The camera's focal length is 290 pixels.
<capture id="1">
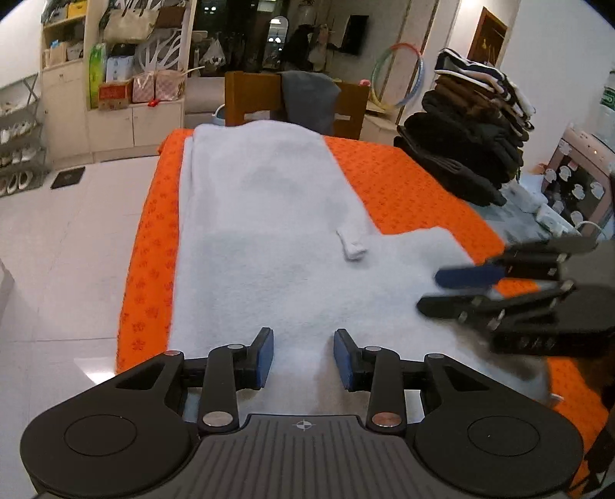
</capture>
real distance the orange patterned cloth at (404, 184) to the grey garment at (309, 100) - 32.7 centimeters
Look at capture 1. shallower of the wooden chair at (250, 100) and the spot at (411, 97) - the wooden chair at (250, 100)
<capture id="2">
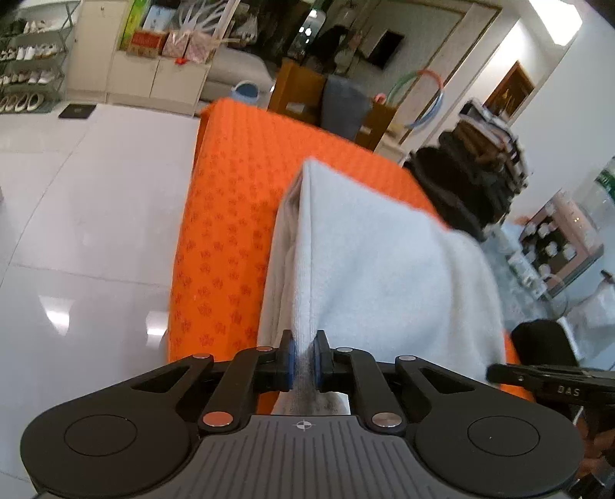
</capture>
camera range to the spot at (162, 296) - 100.8 centimeters
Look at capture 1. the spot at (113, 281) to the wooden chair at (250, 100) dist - 100.1 centimeters
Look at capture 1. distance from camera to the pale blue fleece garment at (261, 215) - 29.8 centimeters
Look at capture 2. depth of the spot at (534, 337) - 44.0 centimeters
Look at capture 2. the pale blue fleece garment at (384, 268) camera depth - 22.1 centimeters
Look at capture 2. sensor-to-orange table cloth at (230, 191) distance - 34.7 centimeters
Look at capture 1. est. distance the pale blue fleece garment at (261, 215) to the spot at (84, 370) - 101.4 centimeters
